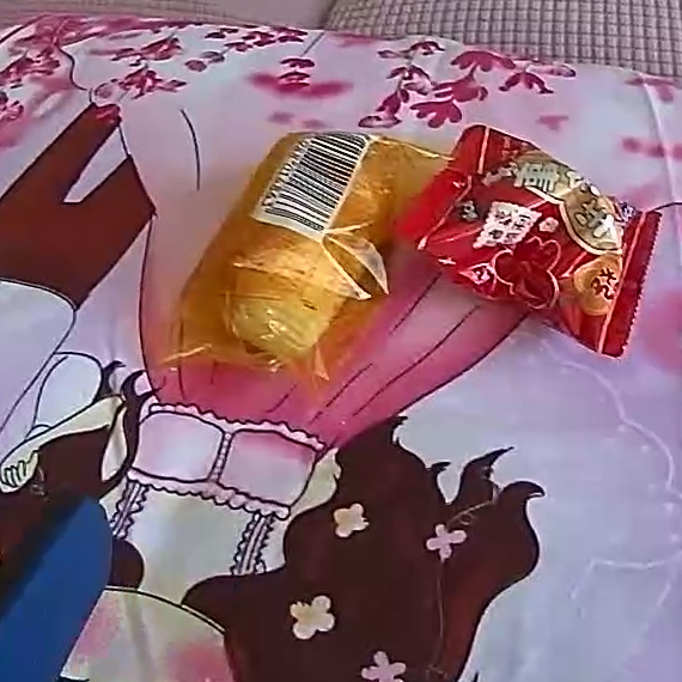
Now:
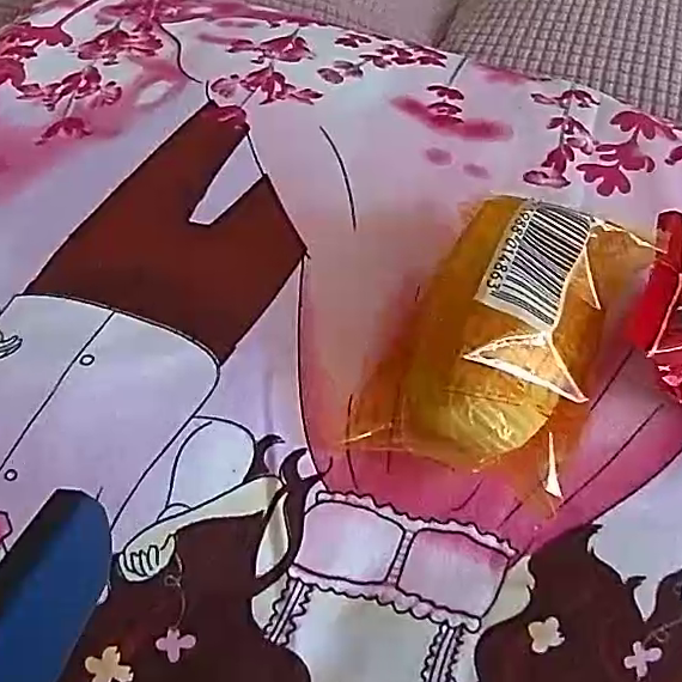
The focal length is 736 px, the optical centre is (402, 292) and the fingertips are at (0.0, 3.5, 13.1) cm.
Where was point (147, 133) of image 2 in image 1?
[39, 138]
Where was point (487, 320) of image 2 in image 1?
[261, 233]
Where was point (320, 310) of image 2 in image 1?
[160, 256]
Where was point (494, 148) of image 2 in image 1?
[335, 103]
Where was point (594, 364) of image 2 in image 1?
[387, 269]
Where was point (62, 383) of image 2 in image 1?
out of view
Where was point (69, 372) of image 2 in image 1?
out of view
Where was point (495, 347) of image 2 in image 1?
[266, 254]
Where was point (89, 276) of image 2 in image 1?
out of view
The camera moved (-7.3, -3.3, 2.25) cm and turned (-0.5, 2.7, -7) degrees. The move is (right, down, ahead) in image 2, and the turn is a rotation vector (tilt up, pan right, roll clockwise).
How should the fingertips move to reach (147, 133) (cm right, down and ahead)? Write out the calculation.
Match in image 1: (39, 138)
Lens distortion: too large to triangulate
Estimated depth ≈ 28.6 cm
Right of the camera ≈ -10.5 cm
Down from the camera ≈ -6.6 cm
From the fingertips = (right, down, depth) − fingertips = (-10.5, -6.6, 28.6) − (0.0, 3.5, 13.1) = (-10.5, -10.1, 15.5) cm
Would the fingertips close on that exact spot? no
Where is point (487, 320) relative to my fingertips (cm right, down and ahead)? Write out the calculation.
Match in image 1: (261, 233)
Lens distortion: small
With the camera's turn undone = (261, 233) rotated by (0.5, -2.7, 7) degrees = (233, 207)
Shift in x = 233 − 487 = -254 px
Pixels from centre = 233 − 402 = -169 px
Depth = (focal length × move right − pixels from centre × move ahead) / shift = (736 × (-7.3) − (-169) × 2.25) / (-254) = (-5372.8 − (-380.25)) / (-254) = -4992.55 / (-254) = 19.7 cm
Right of the camera = (x − centre x) × depth / focal length = (487 − 402) × 19.7 / 736 = 2.3 cm
Down from the camera = (y − centre y) × depth / focal length = (320 − 292) × 19.7 / 736 = 0.7 cm
From the fingertips = (right, down, depth) − fingertips = (2.3, 0.7, 19.7) − (0.0, 3.5, 13.1) = (2.3, -2.8, 6.6) cm
Would the fingertips close on that exact spot? no
